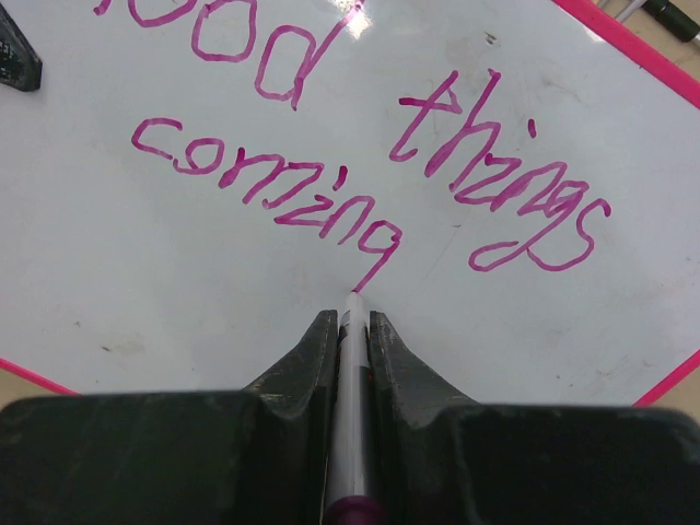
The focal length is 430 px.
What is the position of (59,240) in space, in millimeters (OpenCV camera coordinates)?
(-133, -13, 189)

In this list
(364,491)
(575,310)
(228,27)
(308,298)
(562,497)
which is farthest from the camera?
(308,298)

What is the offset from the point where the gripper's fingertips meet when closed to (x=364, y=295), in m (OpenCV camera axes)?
(0.004, -0.007, 0.035)

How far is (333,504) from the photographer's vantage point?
7.2cm

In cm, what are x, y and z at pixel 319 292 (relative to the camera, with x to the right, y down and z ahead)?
(-1.7, 1.0, 18.6)

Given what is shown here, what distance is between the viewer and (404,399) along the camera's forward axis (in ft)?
0.257

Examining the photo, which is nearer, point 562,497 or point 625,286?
point 562,497

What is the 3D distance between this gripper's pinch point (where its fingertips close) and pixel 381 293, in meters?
0.036

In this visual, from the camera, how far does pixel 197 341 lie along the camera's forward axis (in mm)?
207

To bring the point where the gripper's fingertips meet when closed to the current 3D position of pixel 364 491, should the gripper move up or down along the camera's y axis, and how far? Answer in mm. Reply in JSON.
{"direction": "down", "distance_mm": 21}

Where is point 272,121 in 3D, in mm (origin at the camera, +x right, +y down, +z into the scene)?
(-30, -52, 151)

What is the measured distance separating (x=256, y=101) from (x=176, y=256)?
8.0 centimetres

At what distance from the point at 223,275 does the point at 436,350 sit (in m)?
0.098

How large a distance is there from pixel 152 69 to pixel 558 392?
0.197 m

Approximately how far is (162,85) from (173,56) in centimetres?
1.1

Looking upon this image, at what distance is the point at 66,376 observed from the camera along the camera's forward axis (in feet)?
0.684

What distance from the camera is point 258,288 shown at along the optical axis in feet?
0.630

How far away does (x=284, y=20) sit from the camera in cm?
13.7

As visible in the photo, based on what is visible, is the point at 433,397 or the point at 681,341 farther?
the point at 681,341

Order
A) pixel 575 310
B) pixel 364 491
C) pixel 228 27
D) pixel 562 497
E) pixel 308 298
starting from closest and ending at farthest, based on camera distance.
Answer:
pixel 562 497
pixel 364 491
pixel 228 27
pixel 575 310
pixel 308 298

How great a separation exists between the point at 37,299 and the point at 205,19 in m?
0.151

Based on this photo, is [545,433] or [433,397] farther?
[433,397]

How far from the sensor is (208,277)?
193mm

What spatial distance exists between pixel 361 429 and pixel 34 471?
6.5cm

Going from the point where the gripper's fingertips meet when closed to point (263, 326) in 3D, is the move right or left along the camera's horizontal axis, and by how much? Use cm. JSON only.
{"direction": "left", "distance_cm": 4.3}

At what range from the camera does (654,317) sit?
15.9cm

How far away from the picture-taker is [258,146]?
0.156 metres
